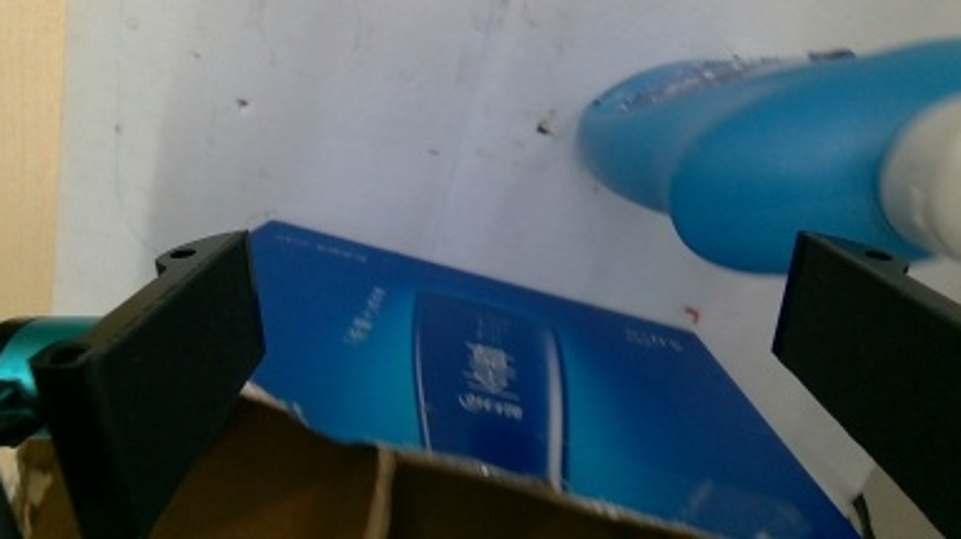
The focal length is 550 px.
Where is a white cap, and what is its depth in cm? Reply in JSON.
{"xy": [939, 189], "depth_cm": 9.9}
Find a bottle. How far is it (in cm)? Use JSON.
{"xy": [839, 144], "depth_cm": 11.7}
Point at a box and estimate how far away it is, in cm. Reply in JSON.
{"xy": [435, 359], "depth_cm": 19.6}
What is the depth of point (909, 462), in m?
0.073
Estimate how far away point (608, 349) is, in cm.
24.9
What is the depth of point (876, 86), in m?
0.117
